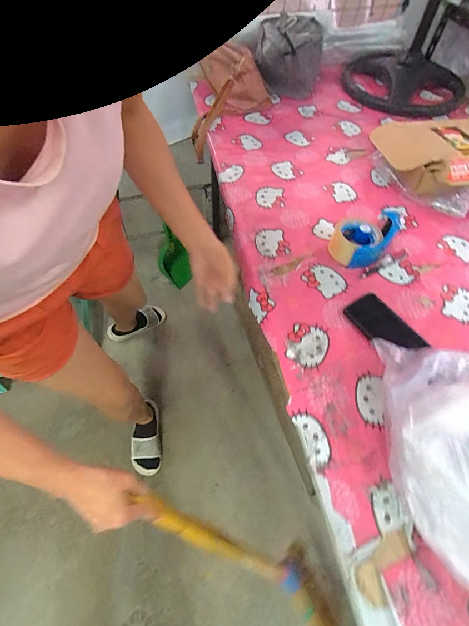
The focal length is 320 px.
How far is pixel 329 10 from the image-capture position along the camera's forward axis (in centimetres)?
118.0

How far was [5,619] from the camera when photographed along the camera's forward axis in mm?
946

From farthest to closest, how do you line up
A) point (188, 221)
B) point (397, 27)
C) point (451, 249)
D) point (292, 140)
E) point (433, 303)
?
1. point (397, 27)
2. point (292, 140)
3. point (451, 249)
4. point (433, 303)
5. point (188, 221)

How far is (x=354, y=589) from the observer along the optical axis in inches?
15.16

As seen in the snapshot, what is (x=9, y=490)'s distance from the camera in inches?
45.04

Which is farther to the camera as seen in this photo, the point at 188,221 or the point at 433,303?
the point at 433,303

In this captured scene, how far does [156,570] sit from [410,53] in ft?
6.24

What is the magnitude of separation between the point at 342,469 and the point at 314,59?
3.885 ft

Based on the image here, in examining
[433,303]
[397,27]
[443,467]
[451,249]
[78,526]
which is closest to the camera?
[443,467]

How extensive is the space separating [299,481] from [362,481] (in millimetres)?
783

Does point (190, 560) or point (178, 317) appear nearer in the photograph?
point (190, 560)

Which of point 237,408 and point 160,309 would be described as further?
point 160,309

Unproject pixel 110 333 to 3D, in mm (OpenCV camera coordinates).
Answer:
(-541, 89, 1384)

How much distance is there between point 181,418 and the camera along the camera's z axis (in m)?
1.28

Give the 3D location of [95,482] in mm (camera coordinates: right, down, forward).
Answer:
(-170, 207, 391)

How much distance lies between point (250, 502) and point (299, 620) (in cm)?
33.3

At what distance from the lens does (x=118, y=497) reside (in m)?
0.41

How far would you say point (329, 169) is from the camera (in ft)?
2.89

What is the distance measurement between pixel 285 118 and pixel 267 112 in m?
0.06

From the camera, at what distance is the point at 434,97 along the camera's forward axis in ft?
3.75

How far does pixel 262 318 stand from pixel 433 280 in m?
0.37

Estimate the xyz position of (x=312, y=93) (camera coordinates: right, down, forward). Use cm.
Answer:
(27.5, -77.3, 111.6)

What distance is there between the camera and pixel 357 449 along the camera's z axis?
468 mm
